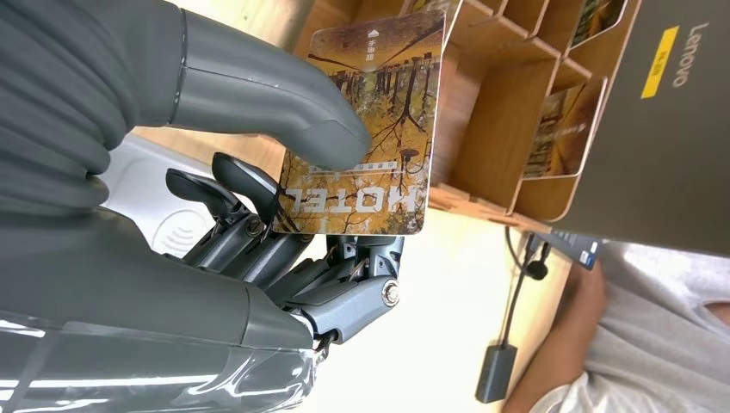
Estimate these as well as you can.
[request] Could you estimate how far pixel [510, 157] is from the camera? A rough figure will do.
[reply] 22 centimetres
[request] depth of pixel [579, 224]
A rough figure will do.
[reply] 35 centimetres
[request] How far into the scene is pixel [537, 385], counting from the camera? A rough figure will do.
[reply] 49 centimetres
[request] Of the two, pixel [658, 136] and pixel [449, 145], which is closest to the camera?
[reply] Pixel [449, 145]
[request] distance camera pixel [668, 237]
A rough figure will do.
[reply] 29 centimetres
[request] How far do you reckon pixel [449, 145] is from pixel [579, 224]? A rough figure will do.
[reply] 18 centimetres
